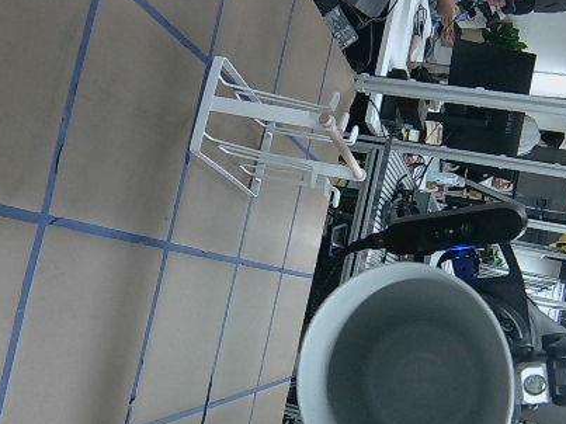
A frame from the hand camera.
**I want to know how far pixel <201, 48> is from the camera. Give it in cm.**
82.1

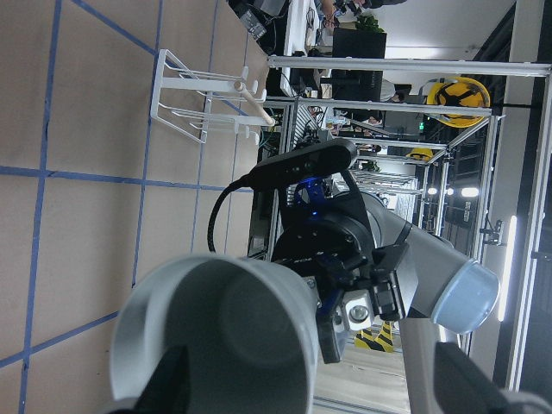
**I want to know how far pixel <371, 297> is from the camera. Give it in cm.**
19.8

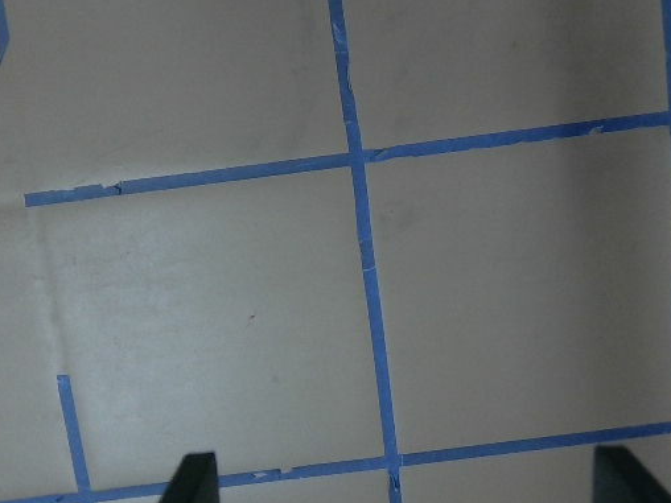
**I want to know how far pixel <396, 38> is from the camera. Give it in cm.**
43.5

